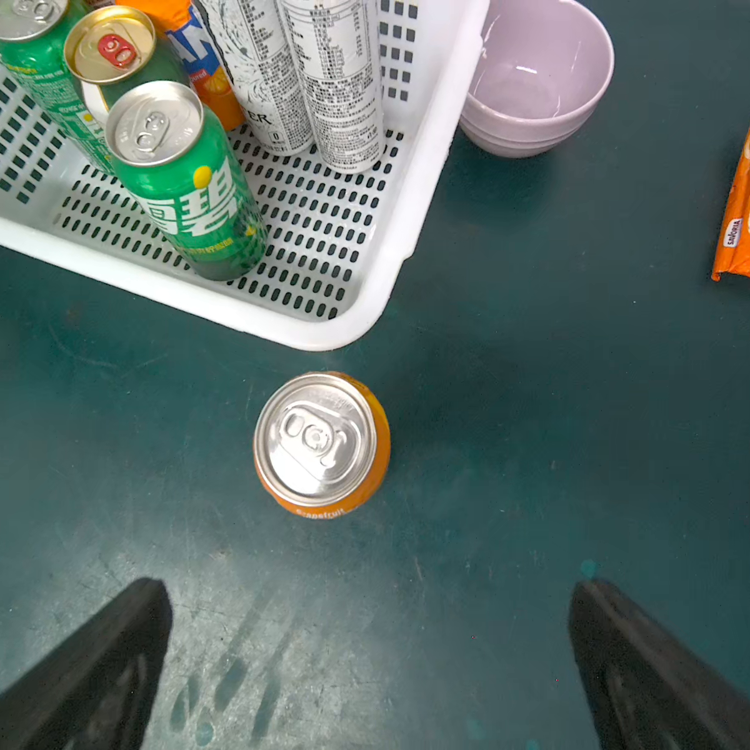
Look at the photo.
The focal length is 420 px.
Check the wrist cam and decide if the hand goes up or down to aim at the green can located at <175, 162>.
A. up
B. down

A

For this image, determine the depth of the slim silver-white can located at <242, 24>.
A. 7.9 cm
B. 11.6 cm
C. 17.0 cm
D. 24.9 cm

D

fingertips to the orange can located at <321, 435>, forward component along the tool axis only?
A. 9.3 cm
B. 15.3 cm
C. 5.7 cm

A

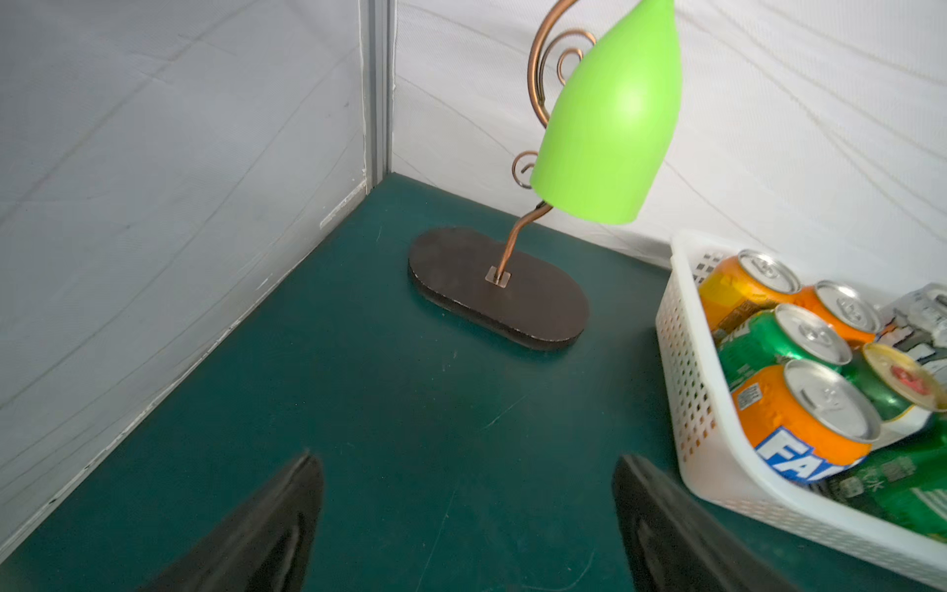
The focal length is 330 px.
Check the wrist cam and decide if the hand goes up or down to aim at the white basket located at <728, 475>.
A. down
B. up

A

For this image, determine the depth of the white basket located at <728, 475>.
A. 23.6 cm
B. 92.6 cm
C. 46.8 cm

A

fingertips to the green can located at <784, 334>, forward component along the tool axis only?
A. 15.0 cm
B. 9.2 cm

A

